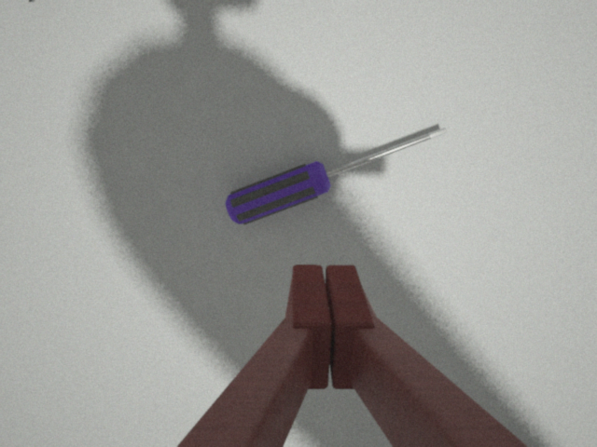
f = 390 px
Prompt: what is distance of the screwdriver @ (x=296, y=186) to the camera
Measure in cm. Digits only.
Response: 22.8

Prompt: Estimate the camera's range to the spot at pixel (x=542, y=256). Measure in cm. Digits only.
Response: 26.7

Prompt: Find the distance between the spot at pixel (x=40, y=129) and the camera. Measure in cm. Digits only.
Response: 23.7

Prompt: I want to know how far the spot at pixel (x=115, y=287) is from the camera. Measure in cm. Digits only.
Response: 27.4

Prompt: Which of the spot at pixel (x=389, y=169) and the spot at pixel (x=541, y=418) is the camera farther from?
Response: spot at pixel (x=541, y=418)

